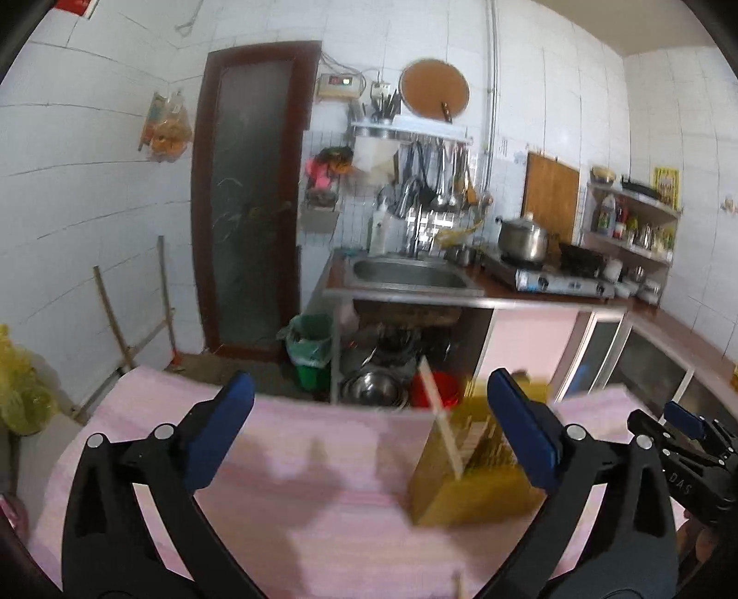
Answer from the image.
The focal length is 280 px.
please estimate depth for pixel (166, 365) Roughly 1.44 meters.
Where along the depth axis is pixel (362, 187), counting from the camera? Roughly 1.32 meters.
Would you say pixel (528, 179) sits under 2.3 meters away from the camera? Yes.
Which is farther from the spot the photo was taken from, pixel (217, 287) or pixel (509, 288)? Pixel (217, 287).
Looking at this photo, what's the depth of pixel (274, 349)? Roughly 1.68 meters.
